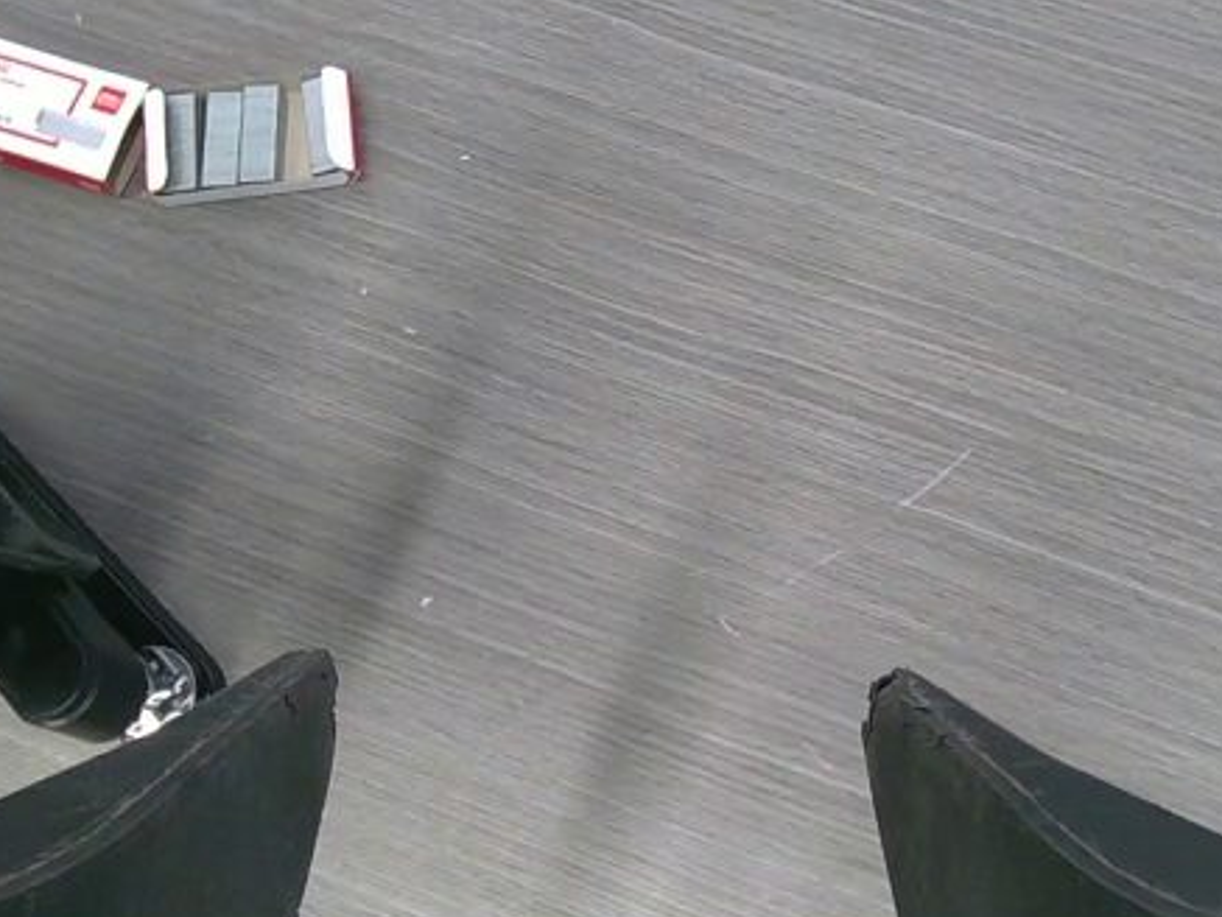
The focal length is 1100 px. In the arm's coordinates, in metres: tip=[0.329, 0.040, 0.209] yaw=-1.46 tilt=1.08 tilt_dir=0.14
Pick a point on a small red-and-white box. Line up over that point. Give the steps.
Small red-and-white box: pixel (57, 118)
Going straight down, the gripper lands at: (641, 737)
Error right in the picture ≈ -0.200 m
Error up in the picture ≈ 0.205 m
Picture right, in the arm's axes = (cos(yaw), sin(yaw)) = (cos(-1.46), sin(-1.46)) = (0.111, -0.994)
Picture up, in the arm's axes = (-sin(yaw), cos(yaw)) = (0.994, 0.111)
Move = error right · picture right + error up · picture up = -0.200 · (0.111, -0.994) + 0.205 · (0.994, 0.111) = (0.182, 0.222) m
New position = tip + move = (0.329, 0.040) + (0.182, 0.222) = (0.511, 0.262) m
Length of the move = √(0.182² + 0.222²) = 0.287 m
Lined up before the move (within 0.02 m)? 0.287 ≥ 0.02, so no
